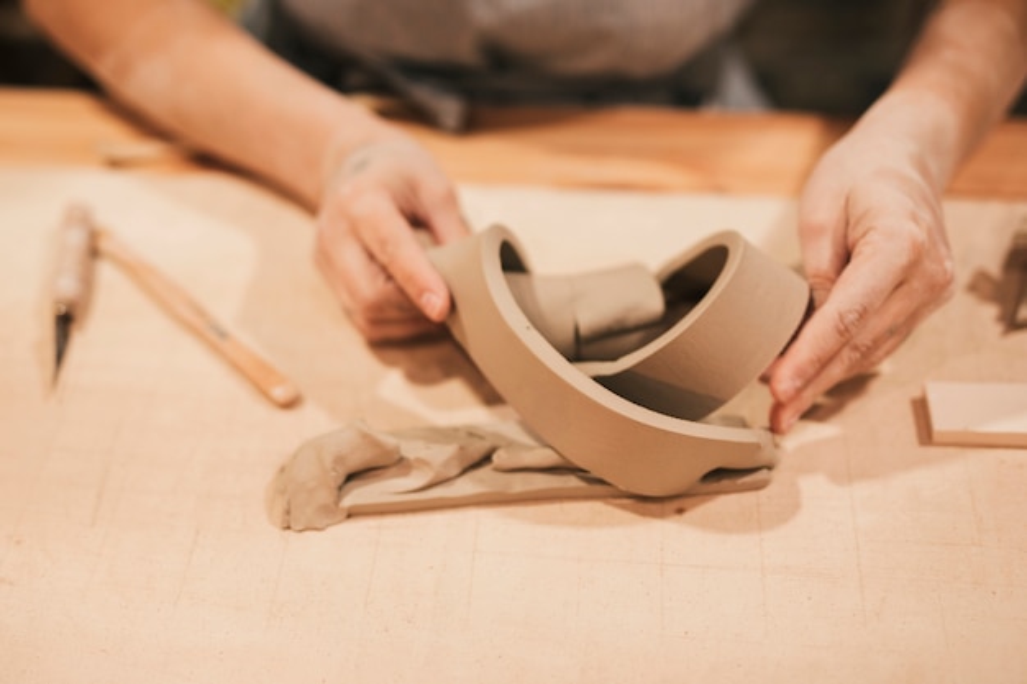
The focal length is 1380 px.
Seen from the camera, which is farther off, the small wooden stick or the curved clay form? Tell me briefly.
The small wooden stick is deeper.
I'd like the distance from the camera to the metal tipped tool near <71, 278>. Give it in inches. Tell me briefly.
29 inches from the camera.
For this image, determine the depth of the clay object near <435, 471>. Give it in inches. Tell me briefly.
25 inches or so.
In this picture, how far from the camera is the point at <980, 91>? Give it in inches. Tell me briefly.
About 29 inches from the camera.
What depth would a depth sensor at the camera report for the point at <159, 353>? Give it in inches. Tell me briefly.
I'd say 28 inches.
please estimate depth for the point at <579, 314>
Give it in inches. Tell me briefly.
Depth: 26 inches.
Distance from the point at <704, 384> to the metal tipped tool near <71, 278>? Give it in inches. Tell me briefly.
14 inches or so.
